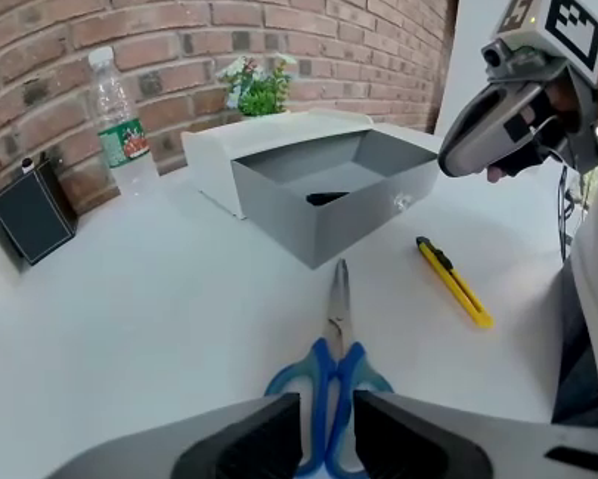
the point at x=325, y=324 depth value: 14.1 cm
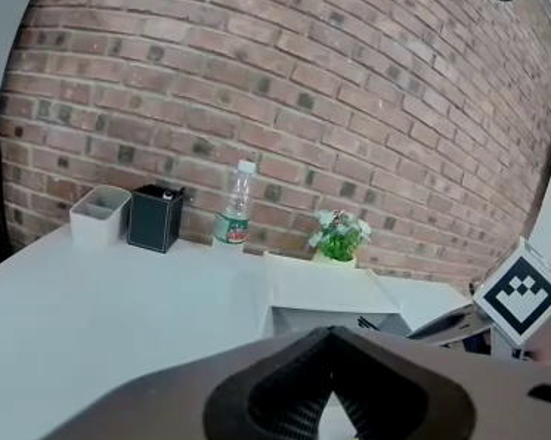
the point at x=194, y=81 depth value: 44.6 cm
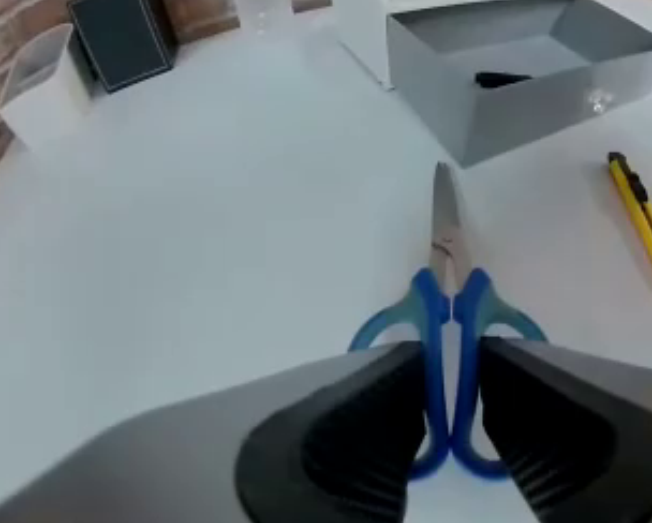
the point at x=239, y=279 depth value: 18.3 cm
